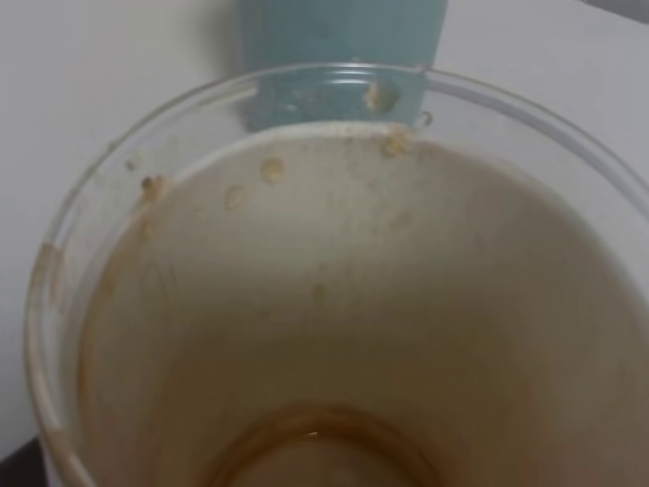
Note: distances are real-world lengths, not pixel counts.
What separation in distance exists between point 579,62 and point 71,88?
247mm

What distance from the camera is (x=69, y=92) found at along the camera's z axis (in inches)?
10.95

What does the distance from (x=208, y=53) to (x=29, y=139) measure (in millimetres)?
98

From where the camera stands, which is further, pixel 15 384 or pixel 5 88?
pixel 5 88

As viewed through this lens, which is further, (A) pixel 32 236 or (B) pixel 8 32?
(B) pixel 8 32

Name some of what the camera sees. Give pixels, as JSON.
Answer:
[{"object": "clear cup", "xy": [335, 305]}]

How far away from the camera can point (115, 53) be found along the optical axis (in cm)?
30.2

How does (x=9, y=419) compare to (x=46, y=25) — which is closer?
(x=9, y=419)

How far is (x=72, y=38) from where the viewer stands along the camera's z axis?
309 millimetres

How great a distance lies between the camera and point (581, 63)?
31.7cm

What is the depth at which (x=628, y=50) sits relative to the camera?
33.0cm

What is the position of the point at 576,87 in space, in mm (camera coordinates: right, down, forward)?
(121, -76, 301)

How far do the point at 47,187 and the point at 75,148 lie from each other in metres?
0.024

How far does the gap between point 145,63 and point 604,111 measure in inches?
8.57

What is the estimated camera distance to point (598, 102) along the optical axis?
0.294 meters

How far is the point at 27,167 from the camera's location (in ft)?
0.796

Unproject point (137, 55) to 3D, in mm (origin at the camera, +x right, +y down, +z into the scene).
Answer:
(-92, -92, 302)

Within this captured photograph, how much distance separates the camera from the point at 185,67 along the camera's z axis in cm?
29.9
